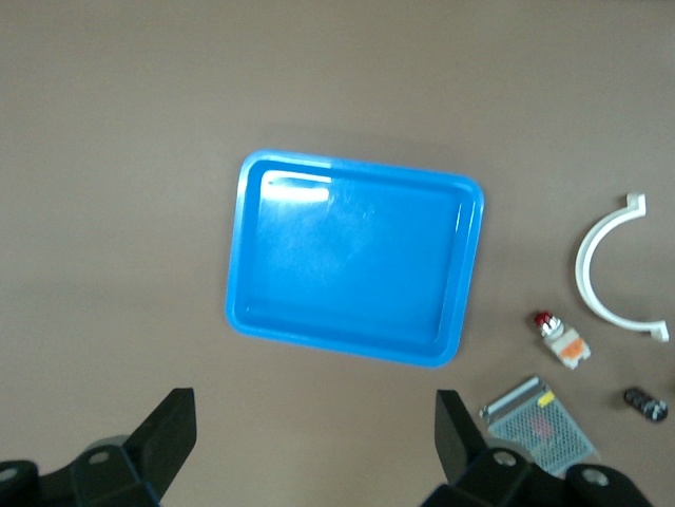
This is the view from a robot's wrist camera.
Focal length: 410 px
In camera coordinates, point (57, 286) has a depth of 63.8 centimetres.
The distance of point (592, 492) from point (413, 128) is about 52.7 centimetres.
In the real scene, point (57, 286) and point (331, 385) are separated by 45.7 centimetres, point to point.
